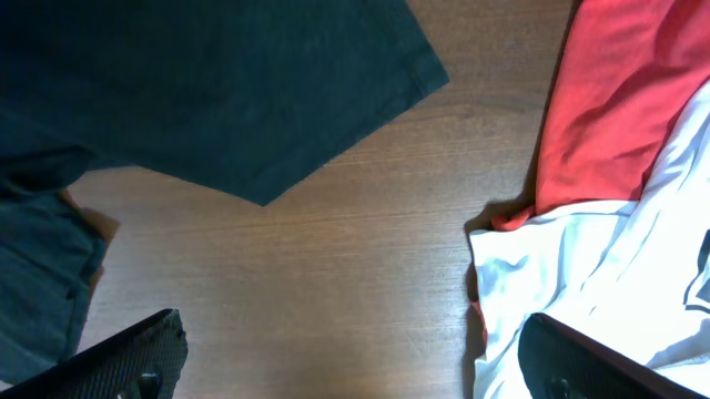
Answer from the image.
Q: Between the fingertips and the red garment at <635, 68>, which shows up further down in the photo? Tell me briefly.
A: In the photo, the fingertips appear further down.
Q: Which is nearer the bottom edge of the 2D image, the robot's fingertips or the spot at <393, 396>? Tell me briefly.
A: The spot at <393, 396> is nearer the bottom of the 2D image than the robot's fingertips.
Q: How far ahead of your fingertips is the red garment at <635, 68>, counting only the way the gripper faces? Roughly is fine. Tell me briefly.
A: It's 20 centimeters.
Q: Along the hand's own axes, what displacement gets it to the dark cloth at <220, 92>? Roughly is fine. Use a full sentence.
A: Move the gripper 10 centimeters to the left, 3 centimeters up and 21 centimeters forward.
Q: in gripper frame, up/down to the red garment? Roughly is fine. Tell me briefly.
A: Jog 5 centimeters up.
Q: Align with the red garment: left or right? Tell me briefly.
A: From what I can see, right.
